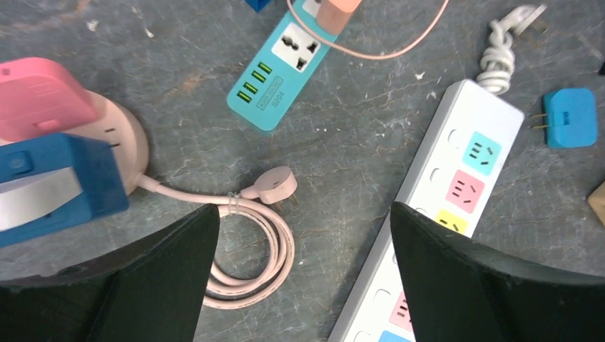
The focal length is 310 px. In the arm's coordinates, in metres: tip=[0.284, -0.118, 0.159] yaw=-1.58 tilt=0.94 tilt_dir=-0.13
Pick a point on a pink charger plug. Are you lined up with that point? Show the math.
Pink charger plug: at (47, 107)
Spot straight below the gripper: (282, 199)
Offset right in the picture ≈ -0.166 m
Offset up in the picture ≈ 0.067 m
Picture right, in the arm's axes = (cos(yaw), sin(yaw)) = (cos(-1.58), sin(-1.58)) = (-0.009, -1.000)
Picture up, in the arm's axes = (-sin(yaw), cos(yaw)) = (1.000, -0.009)
Move = offset right * picture right + offset up * picture up = -0.166 * (-0.009, -1.000) + 0.067 * (1.000, -0.009) = (0.068, 0.165) m
Target = tip + move = (0.284, -0.118) + (0.068, 0.165) = (0.352, 0.047) m
Distance to move = sqrt(0.068^2 + 0.165^2) = 0.178 m
Lined up (within 0.02 m)? 0.178 >= 0.02, so no
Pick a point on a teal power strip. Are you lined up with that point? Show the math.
Teal power strip: at (270, 85)
Spot straight below the gripper: (282, 199)
Offset right in the picture ≈ -0.011 m
Offset up in the picture ≈ 0.099 m
Picture right, in the arm's axes = (cos(yaw), sin(yaw)) = (cos(-1.58), sin(-1.58)) = (-0.009, -1.000)
Picture up, in the arm's axes = (-sin(yaw), cos(yaw)) = (1.000, -0.009)
Move = offset right * picture right + offset up * picture up = -0.011 * (-0.009, -1.000) + 0.099 * (1.000, -0.009) = (0.099, 0.010) m
Target = tip + move = (0.284, -0.118) + (0.099, 0.010) = (0.383, -0.108) m
Distance to move = sqrt(0.099^2 + 0.010^2) = 0.100 m
Lined up (within 0.02 m)? 0.100 >= 0.02, so no
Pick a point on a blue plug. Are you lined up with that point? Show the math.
Blue plug: at (570, 107)
Spot straight below the gripper: (282, 199)
Offset right in the picture ≈ 0.316 m
Offset up in the picture ≈ 0.094 m
Picture right, in the arm's axes = (cos(yaw), sin(yaw)) = (cos(-1.58), sin(-1.58)) = (-0.009, -1.000)
Picture up, in the arm's axes = (-sin(yaw), cos(yaw)) = (1.000, -0.009)
Move = offset right * picture right + offset up * picture up = 0.316 * (-0.009, -1.000) + 0.094 * (1.000, -0.009) = (0.091, -0.317) m
Target = tip + move = (0.284, -0.118) + (0.091, -0.317) = (0.375, -0.435) m
Distance to move = sqrt(0.091^2 + (-0.317)^2) = 0.330 m
Lined up (within 0.02 m)? 0.330 >= 0.02, so no
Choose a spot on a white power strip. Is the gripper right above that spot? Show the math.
White power strip: at (475, 125)
Spot straight below the gripper: (282, 199)
Offset right in the picture ≈ 0.188 m
Offset up in the picture ≈ 0.069 m
Picture right, in the arm's axes = (cos(yaw), sin(yaw)) = (cos(-1.58), sin(-1.58)) = (-0.009, -1.000)
Picture up, in the arm's axes = (-sin(yaw), cos(yaw)) = (1.000, -0.009)
Move = offset right * picture right + offset up * picture up = 0.188 * (-0.009, -1.000) + 0.069 * (1.000, -0.009) = (0.067, -0.189) m
Target = tip + move = (0.284, -0.118) + (0.067, -0.189) = (0.351, -0.307) m
Distance to move = sqrt(0.067^2 + (-0.189)^2) = 0.201 m
Lined up (within 0.02 m)? 0.201 >= 0.02, so no
